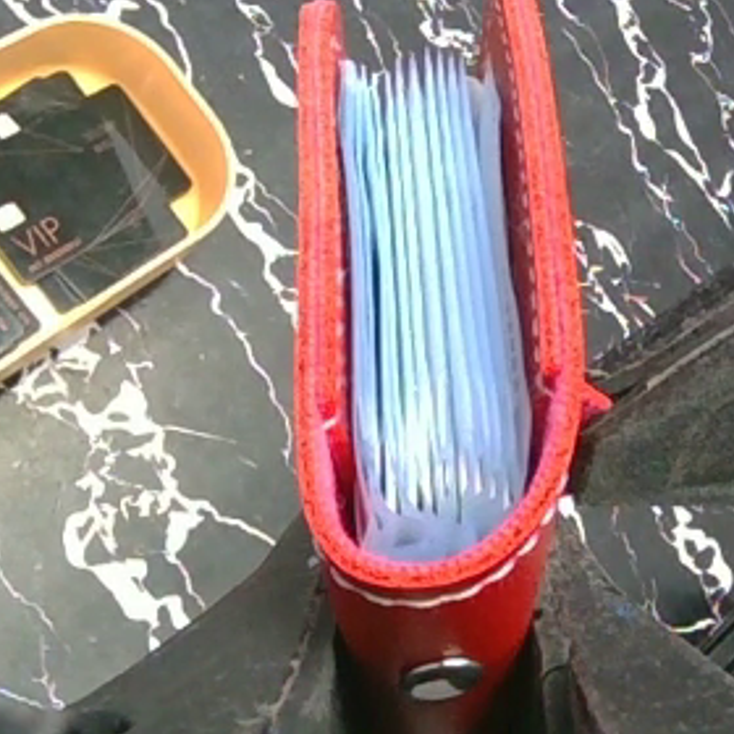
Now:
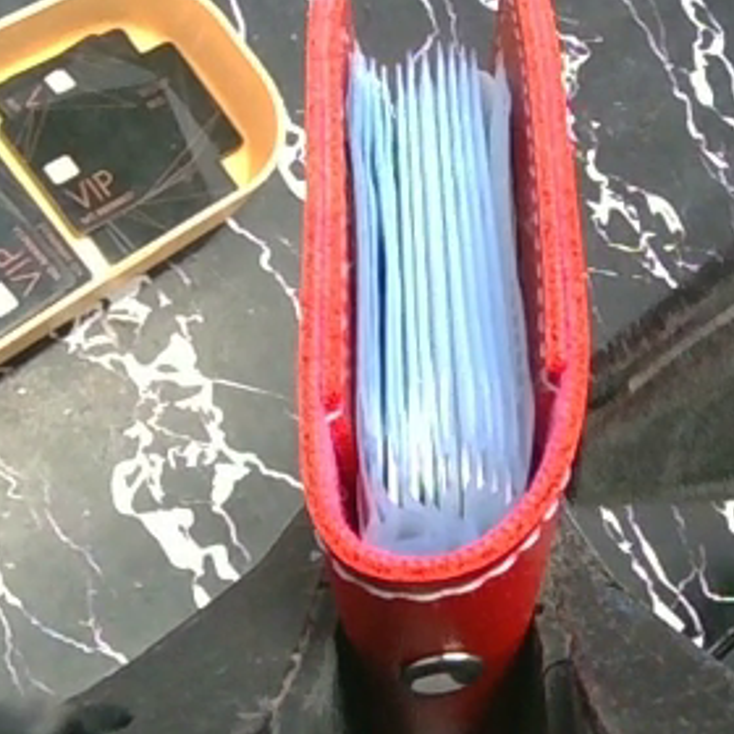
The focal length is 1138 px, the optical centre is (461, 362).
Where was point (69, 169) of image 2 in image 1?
[15, 216]
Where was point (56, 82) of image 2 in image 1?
[0, 127]
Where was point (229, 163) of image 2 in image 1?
[178, 207]
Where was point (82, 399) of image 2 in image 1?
[31, 451]
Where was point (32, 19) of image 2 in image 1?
out of view
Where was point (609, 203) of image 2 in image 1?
hidden
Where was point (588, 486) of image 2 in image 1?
moved
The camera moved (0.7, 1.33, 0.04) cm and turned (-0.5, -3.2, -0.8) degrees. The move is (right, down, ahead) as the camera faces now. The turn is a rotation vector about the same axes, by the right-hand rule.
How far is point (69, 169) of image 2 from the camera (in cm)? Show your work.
In image 1: (15, 216)
Lens distortion: small
Corrected for the turn = (15, 216) rotated by (0.5, 3.2, 0.8) degrees = (88, 203)
Disparity in y = 203 - 169 = 34 px
Pixels from centre = 203 - 362 = -159 px
Depth = (focal length · move down - pixels from centre · move ahead) / disparity = (1138 · 1.33 - (-159) · 0.04) / 34 = (1513.54 - (-6.36)) / 34 = 1519.9 / 34 = 44.7 cm
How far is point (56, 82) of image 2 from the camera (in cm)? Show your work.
In image 1: (0, 127)
Lens distortion: small
Corrected for the turn = (0, 127) rotated by (0.5, 3.2, 0.8) degrees = (75, 116)
Disparity in y = 116 - 82 = 34 px
Pixels from centre = 116 - 362 = -246 px
Depth = (focal length · move down - pixels from centre · move ahead) / disparity = (1138 · 1.33 - (-246) · 0.04) / 34 = (1513.54 - (-9.84)) / 34 = 1523.38 / 34 = 44.8 cm
